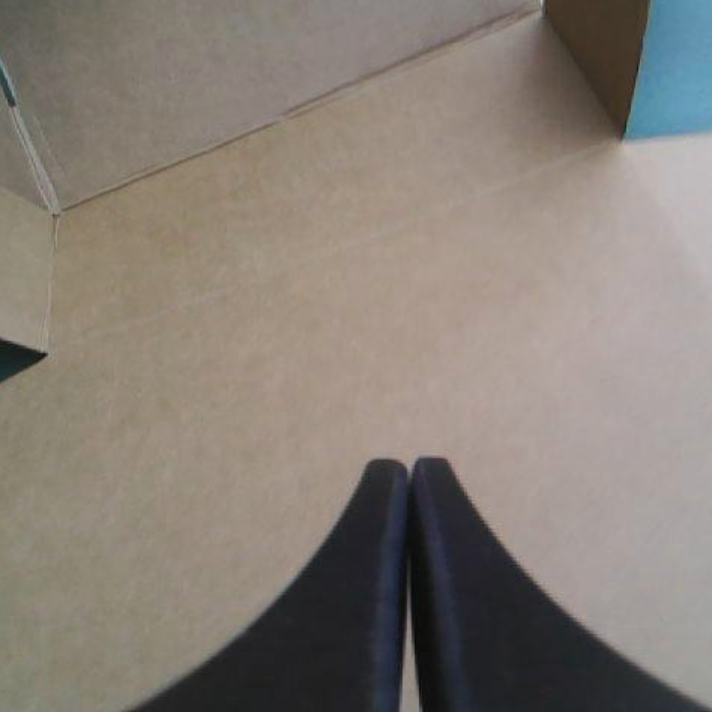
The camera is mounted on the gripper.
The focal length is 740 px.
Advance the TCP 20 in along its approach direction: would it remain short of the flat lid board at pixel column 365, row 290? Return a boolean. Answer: false
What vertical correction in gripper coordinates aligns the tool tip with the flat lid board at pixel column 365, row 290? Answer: down by 1.5 in
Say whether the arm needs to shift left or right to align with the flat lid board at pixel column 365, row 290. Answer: left
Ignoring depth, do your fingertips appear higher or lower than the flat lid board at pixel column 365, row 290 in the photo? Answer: lower
